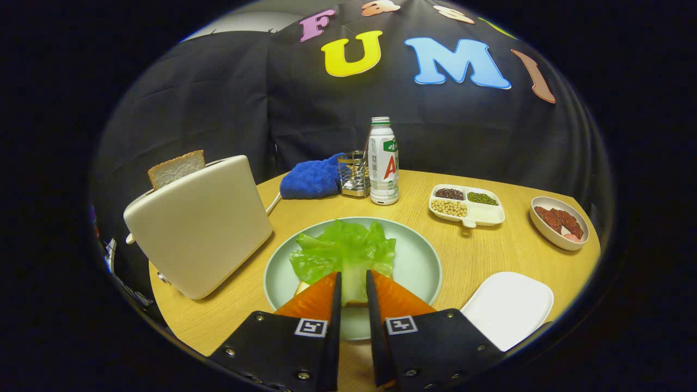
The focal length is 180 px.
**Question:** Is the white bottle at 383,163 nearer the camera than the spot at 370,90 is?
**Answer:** Yes

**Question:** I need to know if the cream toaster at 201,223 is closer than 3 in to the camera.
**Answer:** No

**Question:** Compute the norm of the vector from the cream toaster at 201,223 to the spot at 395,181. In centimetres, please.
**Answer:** About 35.7 cm

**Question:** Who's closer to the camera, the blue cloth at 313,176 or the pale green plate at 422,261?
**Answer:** The pale green plate

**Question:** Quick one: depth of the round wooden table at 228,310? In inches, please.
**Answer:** About 5.9 in

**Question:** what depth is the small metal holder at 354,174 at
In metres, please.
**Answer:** About 0.422 m

